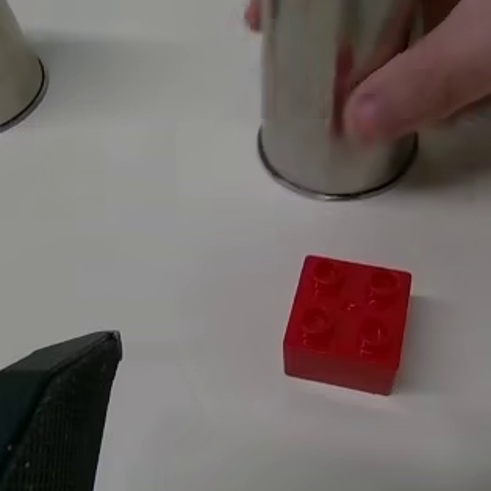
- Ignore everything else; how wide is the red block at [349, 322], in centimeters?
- 3.3 centimeters.
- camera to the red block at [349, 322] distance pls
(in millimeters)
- 174 millimeters.
